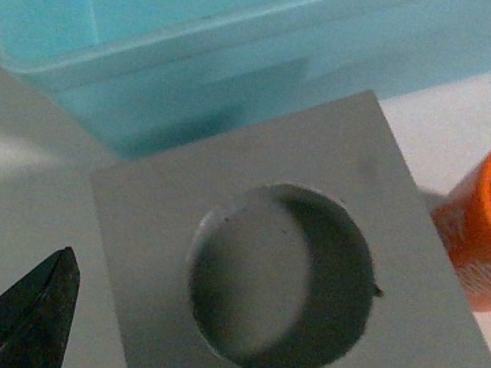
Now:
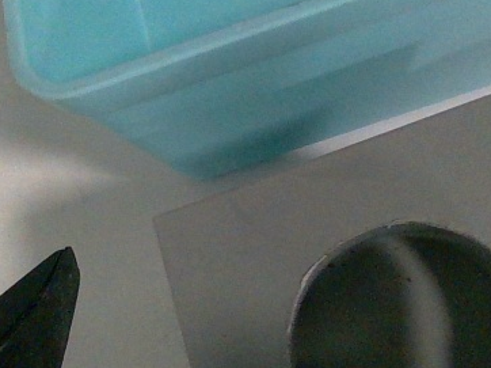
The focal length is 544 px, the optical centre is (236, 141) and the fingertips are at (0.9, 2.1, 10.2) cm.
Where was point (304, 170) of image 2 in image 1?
[208, 142]
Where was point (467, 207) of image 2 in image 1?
[325, 174]
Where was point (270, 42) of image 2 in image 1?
[196, 43]
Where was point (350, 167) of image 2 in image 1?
[243, 141]
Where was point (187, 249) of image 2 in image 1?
[116, 197]
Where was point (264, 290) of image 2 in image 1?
[172, 230]
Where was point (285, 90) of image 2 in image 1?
[205, 85]
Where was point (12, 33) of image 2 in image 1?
out of view
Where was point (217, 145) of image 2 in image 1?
[149, 130]
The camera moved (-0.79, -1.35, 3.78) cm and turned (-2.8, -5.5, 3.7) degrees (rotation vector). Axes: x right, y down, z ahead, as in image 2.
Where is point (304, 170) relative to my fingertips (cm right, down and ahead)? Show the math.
In image 1: (208, 142)
Lens distortion: small
Corrected for the turn = (208, 142) rotated by (2.8, 5.5, -3.7) degrees = (259, 116)
Parallax in y = 116 - 170 = -54 px
Pixels from centre = 116 - 141 = -25 px
Depth = (focal length · move down - pixels from centre · move ahead) / parallax = (544 · (-1.35) - (-25) · 3.78) / (-54) = (-734.4 - (-94.5)) / (-54) = -639.9 / (-54) = 11.8 cm
Right of the camera = (x - centre x) · depth / focal length = (304 - 236) · 11.8 / 544 = 1.5 cm
Down from the camera = (y - centre y) · depth / focal length = (170 - 141) · 11.8 / 544 = 0.6 cm
From the fingertips = (right, down, depth) - fingertips = (1.5, 0.6, 11.8) - (0.9, 2.1, 10.2) = (0.6, -1.5, 1.6) cm
Between the fingers? no
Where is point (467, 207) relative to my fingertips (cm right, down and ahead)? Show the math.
In image 1: (325, 174)
Lens distortion: small
Corrected for the turn = (325, 174) rotated by (2.8, 5.5, -3.7) degrees = (381, 140)
Parallax in x = 381 - 467 = -86 px
Pixels from centre = 381 - 236 = 145 px
Depth = (focal length · move right - pixels from centre · move ahead) / parallax = (544 · (-0.79) - 145 · 3.78) / (-86) = (-429.76 - 548.1) / (-86) = -977.86 / (-86) = 11.4 cm
Right of the camera = (x - centre x) · depth / focal length = (467 - 236) · 11.4 / 544 = 4.8 cm
Down from the camera = (y - centre y) · depth / focal length = (207 - 141) · 11.4 / 544 = 1.4 cm
From the fingertips = (right, down, depth) - fingertips = (4.8, 1.4, 11.4) - (0.9, 2.1, 10.2) = (3.9, -0.7, 1.2) cm
Between the fingers? maybe
